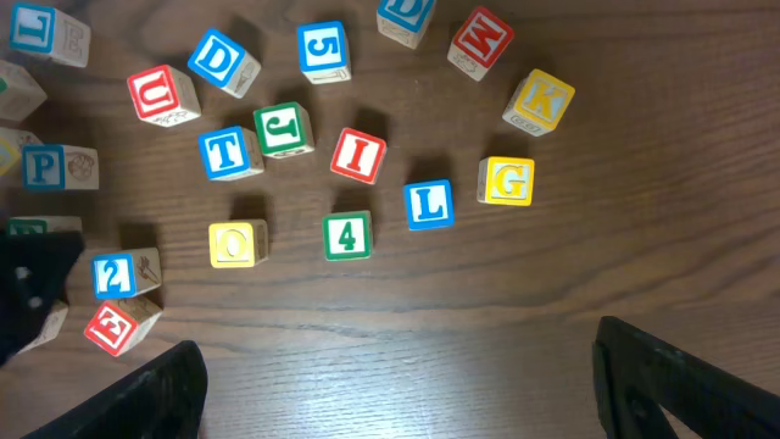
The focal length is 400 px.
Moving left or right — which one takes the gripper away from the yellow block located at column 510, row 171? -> Left.
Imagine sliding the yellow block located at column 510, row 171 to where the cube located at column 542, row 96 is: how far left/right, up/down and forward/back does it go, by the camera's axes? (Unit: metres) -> Right: 0.020 metres; up: 0.047 metres; back: 0.004 metres.
